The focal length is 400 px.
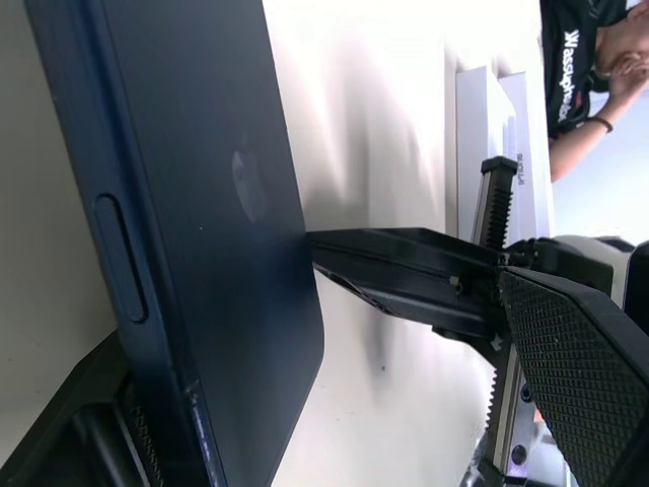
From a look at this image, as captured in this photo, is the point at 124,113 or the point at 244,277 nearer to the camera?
the point at 124,113

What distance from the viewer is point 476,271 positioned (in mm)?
132

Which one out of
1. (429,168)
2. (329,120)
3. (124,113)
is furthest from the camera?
(429,168)

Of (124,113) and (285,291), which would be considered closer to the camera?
(124,113)

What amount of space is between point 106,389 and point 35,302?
1.00 inches

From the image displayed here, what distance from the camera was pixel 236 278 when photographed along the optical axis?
7.9cm

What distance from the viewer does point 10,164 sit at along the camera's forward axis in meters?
0.069

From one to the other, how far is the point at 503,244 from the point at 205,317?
133mm

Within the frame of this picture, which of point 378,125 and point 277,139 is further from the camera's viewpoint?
point 378,125

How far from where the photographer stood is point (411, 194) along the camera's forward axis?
0.675 ft

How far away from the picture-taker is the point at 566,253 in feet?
0.438

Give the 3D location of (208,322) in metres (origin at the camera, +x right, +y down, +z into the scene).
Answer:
(-0.019, 0.013, 0.066)

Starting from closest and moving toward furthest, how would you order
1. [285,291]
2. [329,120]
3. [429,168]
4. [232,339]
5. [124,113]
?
[124,113] < [232,339] < [285,291] < [329,120] < [429,168]

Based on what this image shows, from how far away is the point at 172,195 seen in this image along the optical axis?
0.060 meters

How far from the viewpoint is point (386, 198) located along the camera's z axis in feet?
0.605

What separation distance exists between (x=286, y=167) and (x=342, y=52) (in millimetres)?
73

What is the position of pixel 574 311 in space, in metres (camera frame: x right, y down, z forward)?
(0.045, 0.012, 0.071)

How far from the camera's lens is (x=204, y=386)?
63 mm

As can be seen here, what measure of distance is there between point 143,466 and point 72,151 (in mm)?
49

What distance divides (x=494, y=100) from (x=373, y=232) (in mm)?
213

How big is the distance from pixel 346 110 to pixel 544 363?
0.378 ft

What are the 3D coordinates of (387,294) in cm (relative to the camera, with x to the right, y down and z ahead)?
(2.0, 1.6, 12.8)

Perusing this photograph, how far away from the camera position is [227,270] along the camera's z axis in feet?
0.246
